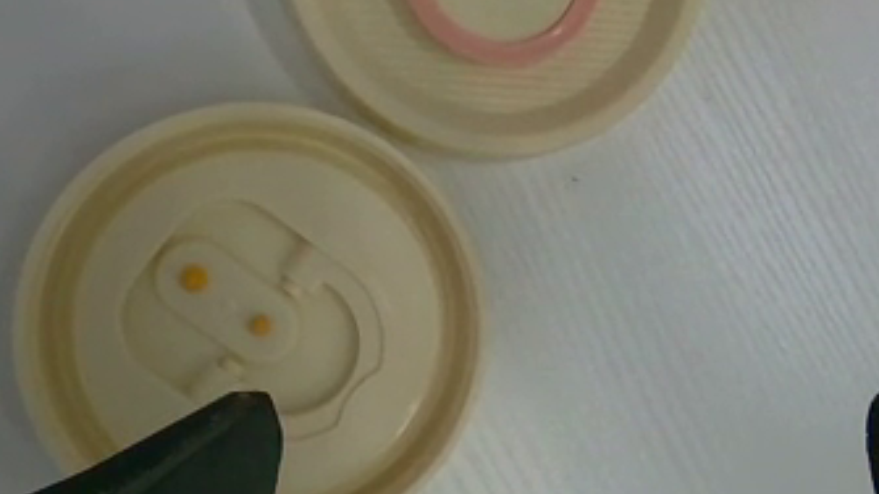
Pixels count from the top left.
### Does reaching the pink handle at column 505, row 53 mean moving the hand left or right? Use a full sentence.
With the gripper as reference, the pink handle at column 505, row 53 sits to the left.

### Moving forward 6 cm along where it's aimed, does the hand stay short of the pink handle at column 505, row 53? (yes/no)
yes

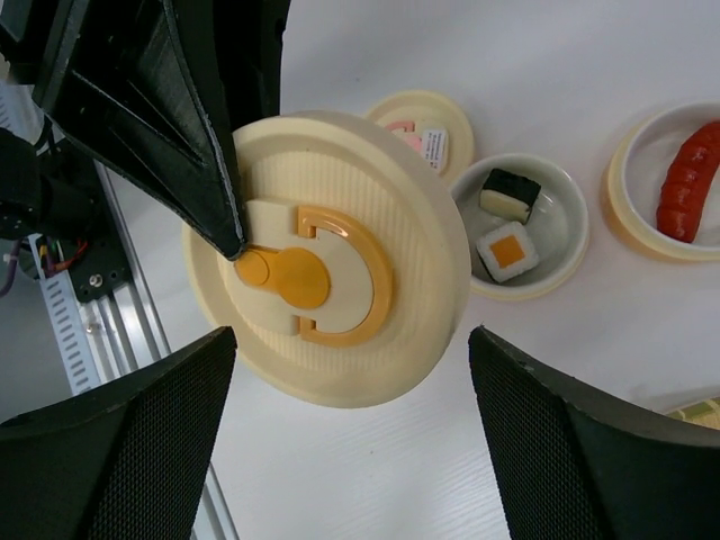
### Does reaching the smooth orange handle at column 287, row 278 mean moving the hand left or right? Use a full sentence.
With the gripper as reference, the smooth orange handle at column 287, row 278 sits to the left.

### Moving forward 1 cm along where it's aimed, does the hand stay short of the smooth orange handle at column 287, row 278? (yes/no)
yes

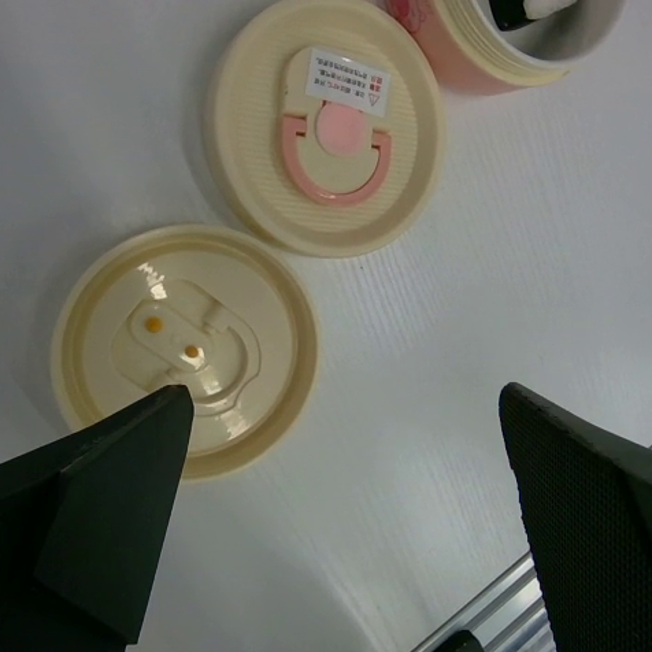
### Does reaching the pink handle at column 293, row 154 mean moving the hand left or right? Use a full sentence.
With the gripper as reference, the pink handle at column 293, row 154 sits to the left.

### Moving forward 30 cm along where it's aimed, does the hand stay short of the pink handle at column 293, row 154? (yes/no)
no

